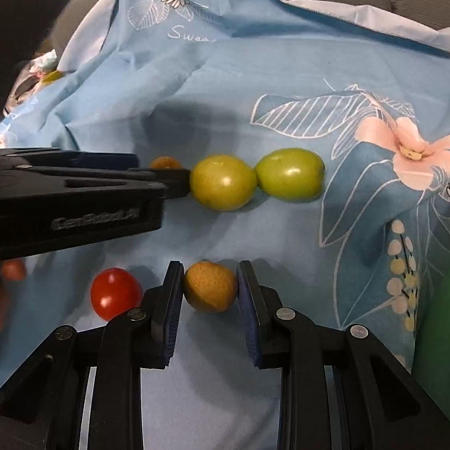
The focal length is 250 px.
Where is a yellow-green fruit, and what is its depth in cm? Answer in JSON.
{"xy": [221, 182], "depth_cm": 13.6}
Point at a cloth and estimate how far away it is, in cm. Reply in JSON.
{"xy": [190, 72], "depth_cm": 26.1}
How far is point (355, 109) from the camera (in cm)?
14.7
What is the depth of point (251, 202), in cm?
15.9
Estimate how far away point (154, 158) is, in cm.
20.2
